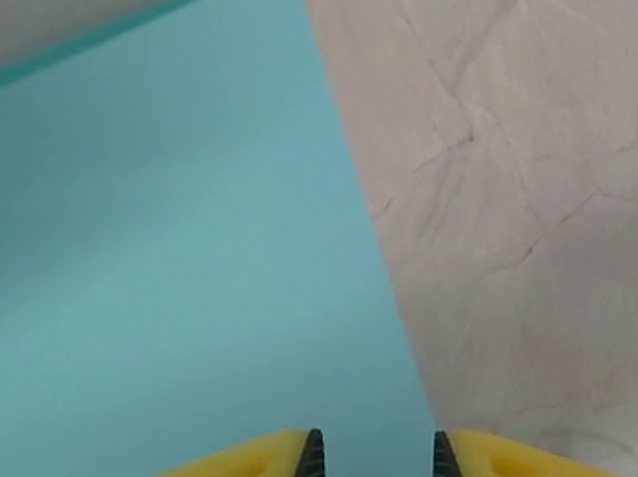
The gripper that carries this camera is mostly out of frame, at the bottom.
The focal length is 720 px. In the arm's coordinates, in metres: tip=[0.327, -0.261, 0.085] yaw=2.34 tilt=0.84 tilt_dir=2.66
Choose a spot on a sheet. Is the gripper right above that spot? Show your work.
Sheet: pixel (130, 268)
Where the gripper would land: (155, 344)
Offset right in the picture ≈ -0.004 m
Offset up in the picture ≈ 0.015 m
Picture right, in the arm's axes = (cos(yaw), sin(yaw)) = (cos(2.34), sin(2.34)) = (-0.696, 0.718)
Picture up, in the arm's axes = (-sin(yaw), cos(yaw)) = (-0.718, -0.696)
Move = offset right · picture right + offset up · picture up = -0.004 · (-0.696, 0.718) + 0.015 · (-0.718, -0.696) = (-0.008, -0.013) m
Target = tip + move = (0.327, -0.261) + (-0.008, -0.013) = (0.319, -0.274) m
Length of the move = √((-0.008)² + (-0.013)²) = 0.015 m
Lined up (within 0.02 m)? 0.015 < 0.02, so yes
